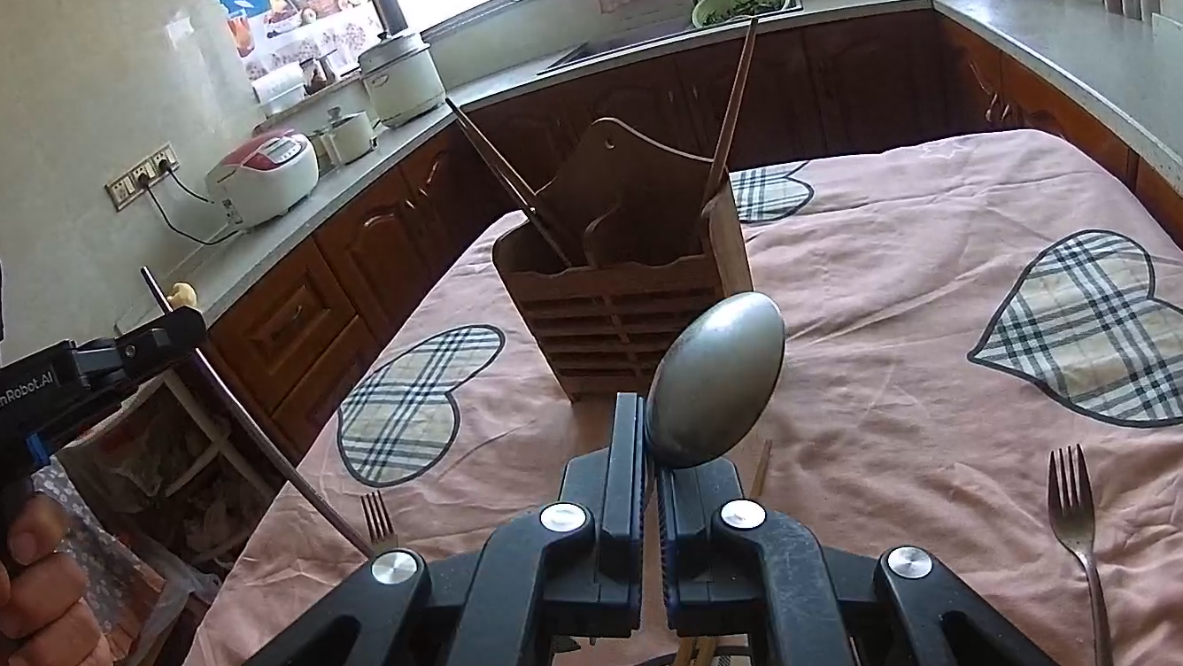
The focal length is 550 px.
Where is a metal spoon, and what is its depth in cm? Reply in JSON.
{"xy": [716, 377], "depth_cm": 9.3}
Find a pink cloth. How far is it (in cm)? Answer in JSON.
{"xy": [898, 441], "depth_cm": 26.9}
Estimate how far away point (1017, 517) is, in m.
0.199
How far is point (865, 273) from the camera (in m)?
0.397
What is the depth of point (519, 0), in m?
1.820
